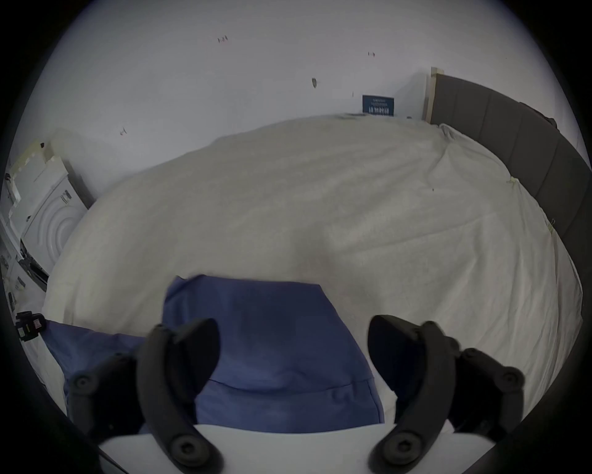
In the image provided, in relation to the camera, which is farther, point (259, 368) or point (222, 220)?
point (222, 220)

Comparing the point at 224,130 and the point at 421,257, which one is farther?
the point at 224,130

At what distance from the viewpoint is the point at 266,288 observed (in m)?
0.167

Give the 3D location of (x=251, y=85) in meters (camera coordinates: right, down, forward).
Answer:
(-0.183, -0.625, 0.526)

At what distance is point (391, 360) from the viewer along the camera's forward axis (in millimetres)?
66

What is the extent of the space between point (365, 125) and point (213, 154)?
0.527m

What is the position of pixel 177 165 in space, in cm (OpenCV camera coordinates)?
(-44.0, -26.5, 51.9)

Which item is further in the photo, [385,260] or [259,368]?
[385,260]

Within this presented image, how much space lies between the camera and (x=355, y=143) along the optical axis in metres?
0.392

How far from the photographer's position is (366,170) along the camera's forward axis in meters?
0.299

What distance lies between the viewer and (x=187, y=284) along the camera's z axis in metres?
0.177

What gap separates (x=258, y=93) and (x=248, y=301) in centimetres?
78.1

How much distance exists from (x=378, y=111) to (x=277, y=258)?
88.1cm

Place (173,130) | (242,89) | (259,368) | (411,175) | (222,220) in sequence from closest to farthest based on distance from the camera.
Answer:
(259,368) → (222,220) → (411,175) → (242,89) → (173,130)

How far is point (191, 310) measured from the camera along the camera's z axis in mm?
159

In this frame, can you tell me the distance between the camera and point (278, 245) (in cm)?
21.3

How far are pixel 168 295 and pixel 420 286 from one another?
0.289 m

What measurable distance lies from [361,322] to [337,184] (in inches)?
8.49

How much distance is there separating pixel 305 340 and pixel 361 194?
8.56 inches

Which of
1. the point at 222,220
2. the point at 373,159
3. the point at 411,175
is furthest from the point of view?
the point at 373,159

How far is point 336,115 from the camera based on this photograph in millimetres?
622

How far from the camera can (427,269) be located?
16.6cm

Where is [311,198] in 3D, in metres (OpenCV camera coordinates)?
(0.024, -0.059, 0.262)
